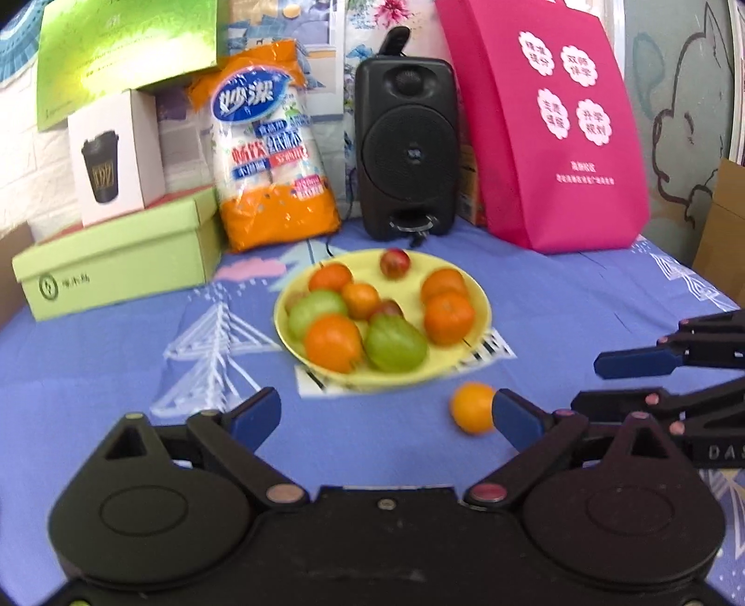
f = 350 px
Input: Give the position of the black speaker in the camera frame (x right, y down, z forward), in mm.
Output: [23, -238, 343]
